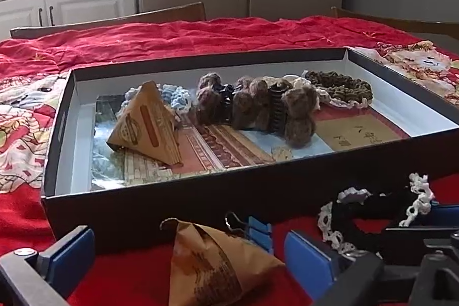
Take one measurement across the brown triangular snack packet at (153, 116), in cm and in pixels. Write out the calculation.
Real size ≈ 4.3 cm
Opposite edges: (143, 154), (159, 95)
Apparent size = √((159 − 143)² + (154 − 95)²) = 61 px
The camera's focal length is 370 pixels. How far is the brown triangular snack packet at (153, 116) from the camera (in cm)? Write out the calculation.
Depth = focal length × real size / apparent size = 370 × 4.3 / 61 = 26.1 cm
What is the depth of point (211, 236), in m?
0.156
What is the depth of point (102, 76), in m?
0.362
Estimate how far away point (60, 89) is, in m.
0.412
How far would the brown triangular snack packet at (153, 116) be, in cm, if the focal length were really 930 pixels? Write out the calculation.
Depth = focal length × real size / apparent size = 930 × 4.3 / 61 = 65.6 cm
